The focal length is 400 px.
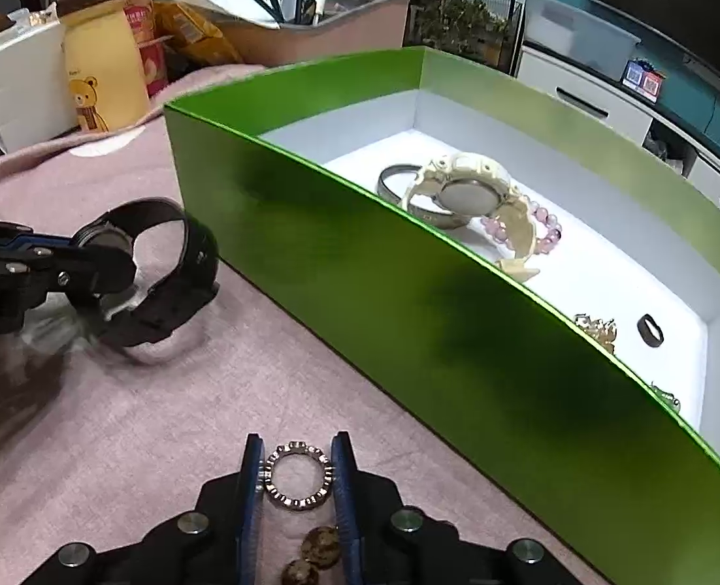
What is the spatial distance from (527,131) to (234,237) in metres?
0.21

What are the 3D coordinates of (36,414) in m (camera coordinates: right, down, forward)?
(-0.126, 0.045, 0.115)

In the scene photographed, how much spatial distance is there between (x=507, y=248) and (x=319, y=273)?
12.8cm

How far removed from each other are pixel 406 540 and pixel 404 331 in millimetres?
62

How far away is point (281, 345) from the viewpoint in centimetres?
15.3

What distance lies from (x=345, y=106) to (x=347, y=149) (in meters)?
0.03

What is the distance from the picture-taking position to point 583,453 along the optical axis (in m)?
0.09

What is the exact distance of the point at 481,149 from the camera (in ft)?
0.90

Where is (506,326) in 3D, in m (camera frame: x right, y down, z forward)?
(0.034, 0.007, 0.089)

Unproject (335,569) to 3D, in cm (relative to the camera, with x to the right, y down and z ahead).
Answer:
(-0.5, 8.2, 9.9)

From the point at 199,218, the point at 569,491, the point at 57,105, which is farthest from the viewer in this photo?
the point at 57,105

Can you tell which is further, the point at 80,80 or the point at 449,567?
the point at 80,80

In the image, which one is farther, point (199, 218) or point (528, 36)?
point (528, 36)

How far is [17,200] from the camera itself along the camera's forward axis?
0.21 m

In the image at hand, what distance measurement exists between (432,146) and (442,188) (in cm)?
11.7

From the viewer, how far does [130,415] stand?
124 millimetres

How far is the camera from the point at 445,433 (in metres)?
0.13

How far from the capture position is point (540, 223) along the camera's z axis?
237mm

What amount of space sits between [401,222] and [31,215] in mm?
250

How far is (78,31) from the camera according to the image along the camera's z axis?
0.700 feet

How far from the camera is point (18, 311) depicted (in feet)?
0.26

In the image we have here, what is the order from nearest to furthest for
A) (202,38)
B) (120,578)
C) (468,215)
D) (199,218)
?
(120,578), (199,218), (468,215), (202,38)

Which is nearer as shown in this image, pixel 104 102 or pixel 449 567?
pixel 449 567
